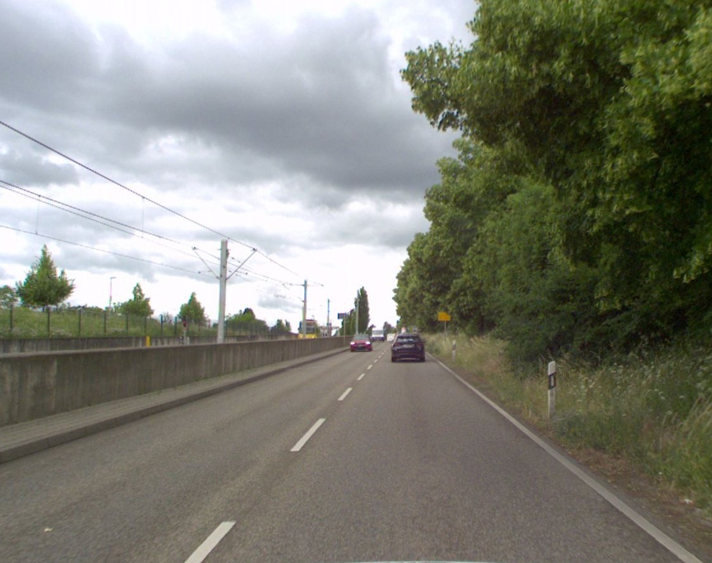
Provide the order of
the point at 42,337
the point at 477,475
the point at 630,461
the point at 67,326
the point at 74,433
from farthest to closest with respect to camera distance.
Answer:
1. the point at 67,326
2. the point at 42,337
3. the point at 74,433
4. the point at 630,461
5. the point at 477,475

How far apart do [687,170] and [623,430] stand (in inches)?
136

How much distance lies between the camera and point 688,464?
558 centimetres

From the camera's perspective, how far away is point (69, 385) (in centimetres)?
1098

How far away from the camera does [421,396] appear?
14489mm

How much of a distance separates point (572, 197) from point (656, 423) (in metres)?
3.02

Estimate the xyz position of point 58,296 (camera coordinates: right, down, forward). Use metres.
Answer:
(-19.36, 1.10, 41.68)

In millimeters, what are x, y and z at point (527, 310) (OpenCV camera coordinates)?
(4367, 728, 15167)

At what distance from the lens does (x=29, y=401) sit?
9885mm

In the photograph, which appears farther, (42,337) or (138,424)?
(42,337)

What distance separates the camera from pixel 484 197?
21.6 meters

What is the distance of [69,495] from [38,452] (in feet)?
8.91

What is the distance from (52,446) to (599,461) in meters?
7.31

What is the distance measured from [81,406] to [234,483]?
6249mm

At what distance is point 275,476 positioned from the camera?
262 inches

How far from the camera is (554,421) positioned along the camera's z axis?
847 cm

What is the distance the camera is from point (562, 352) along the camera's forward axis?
15446 mm

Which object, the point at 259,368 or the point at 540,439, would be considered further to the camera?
the point at 259,368

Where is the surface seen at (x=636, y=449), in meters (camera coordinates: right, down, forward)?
(3.33, 1.95, 6.87)

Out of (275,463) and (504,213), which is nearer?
(275,463)

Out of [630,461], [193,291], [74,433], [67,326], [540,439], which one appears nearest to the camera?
[630,461]

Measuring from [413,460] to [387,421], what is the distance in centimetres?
335

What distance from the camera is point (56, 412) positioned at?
34.7ft
